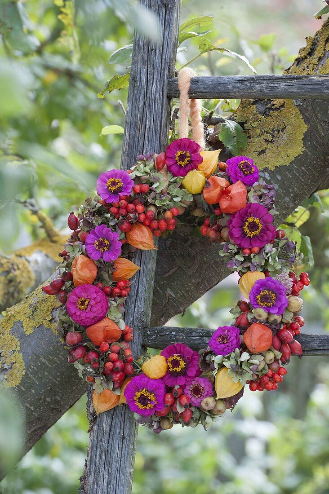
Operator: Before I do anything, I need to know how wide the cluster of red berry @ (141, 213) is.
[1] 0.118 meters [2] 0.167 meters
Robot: [1] 0.118 meters
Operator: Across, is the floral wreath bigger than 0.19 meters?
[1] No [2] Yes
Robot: [2] Yes
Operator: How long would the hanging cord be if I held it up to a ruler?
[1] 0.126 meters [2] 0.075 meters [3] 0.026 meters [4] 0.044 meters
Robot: [1] 0.126 meters
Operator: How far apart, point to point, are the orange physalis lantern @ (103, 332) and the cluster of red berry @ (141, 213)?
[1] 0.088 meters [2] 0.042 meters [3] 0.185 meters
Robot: [3] 0.185 meters
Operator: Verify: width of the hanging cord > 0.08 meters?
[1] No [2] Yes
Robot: [1] No
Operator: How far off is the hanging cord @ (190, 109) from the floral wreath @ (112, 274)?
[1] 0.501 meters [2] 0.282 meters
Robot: [2] 0.282 meters
